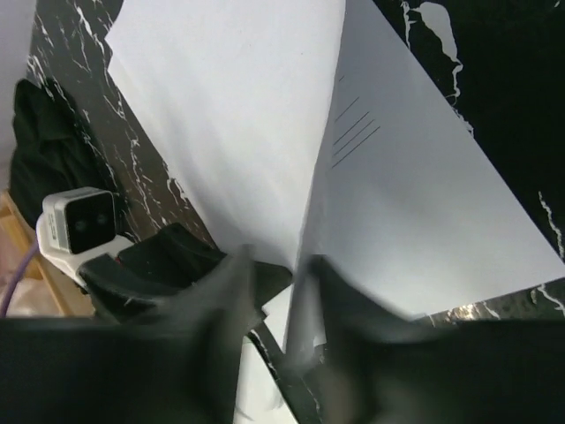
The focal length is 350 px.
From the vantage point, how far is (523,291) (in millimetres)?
147

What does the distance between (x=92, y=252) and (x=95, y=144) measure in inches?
7.74

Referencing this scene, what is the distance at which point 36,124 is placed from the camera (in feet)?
1.445

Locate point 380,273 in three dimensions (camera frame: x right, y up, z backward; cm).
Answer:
(5.3, -3.2, -19.3)

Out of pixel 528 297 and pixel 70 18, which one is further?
pixel 70 18

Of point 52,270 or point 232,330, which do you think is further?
point 52,270

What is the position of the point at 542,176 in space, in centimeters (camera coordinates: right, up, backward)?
(9.7, 1.5, -12.9)

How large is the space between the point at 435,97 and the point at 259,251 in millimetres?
161

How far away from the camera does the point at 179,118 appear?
0.270 meters

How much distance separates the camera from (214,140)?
25.0 cm

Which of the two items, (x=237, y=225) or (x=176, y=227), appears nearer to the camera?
(x=237, y=225)

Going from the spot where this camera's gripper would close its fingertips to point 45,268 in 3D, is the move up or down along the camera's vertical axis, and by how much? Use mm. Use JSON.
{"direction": "down", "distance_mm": 77}

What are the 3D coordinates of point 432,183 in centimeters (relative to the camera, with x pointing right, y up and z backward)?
(6.7, 1.5, -15.7)

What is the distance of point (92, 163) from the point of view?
1.363 feet

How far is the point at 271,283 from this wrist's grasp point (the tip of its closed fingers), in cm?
10.1

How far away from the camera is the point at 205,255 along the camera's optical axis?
0.875 ft

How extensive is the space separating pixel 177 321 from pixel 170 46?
23.6 cm

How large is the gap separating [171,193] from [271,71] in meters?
0.166

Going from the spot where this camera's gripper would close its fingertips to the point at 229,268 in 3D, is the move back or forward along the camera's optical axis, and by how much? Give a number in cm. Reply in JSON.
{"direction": "back", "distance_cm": 3.3}

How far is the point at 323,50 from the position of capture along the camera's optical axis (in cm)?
17.1

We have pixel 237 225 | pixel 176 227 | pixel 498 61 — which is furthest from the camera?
pixel 176 227

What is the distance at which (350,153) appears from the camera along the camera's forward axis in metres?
0.181

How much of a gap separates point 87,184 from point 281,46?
327 mm

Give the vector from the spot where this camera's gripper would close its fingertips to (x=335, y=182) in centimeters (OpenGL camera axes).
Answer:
(2.9, 3.8, -4.4)

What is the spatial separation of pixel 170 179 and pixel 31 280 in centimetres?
53.4

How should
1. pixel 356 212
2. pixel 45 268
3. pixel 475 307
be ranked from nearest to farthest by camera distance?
pixel 475 307 < pixel 356 212 < pixel 45 268

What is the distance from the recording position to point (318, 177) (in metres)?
0.200
